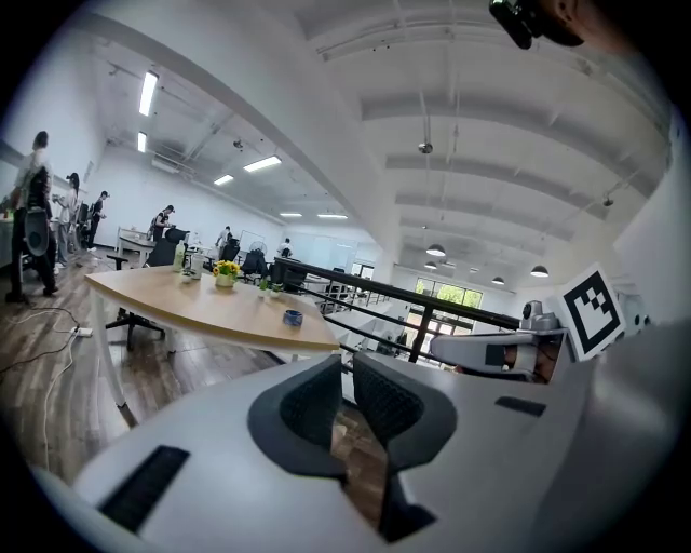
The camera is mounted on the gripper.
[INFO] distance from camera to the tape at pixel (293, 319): 0.67 m
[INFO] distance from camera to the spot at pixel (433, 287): 5.79 m
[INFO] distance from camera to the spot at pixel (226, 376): 1.10 m
